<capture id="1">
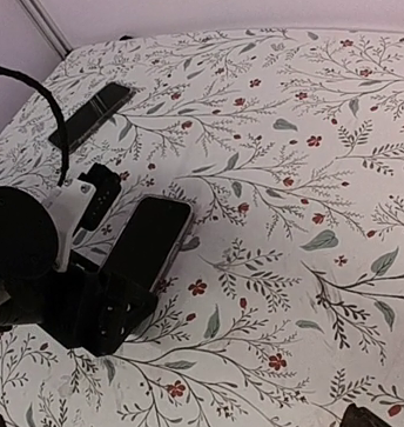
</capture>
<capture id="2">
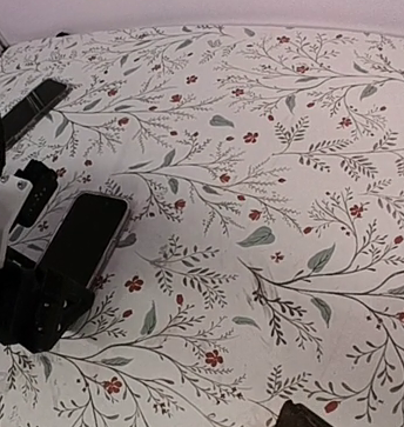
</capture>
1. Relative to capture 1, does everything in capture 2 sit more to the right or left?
left
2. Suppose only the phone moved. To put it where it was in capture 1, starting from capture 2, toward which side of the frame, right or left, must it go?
right
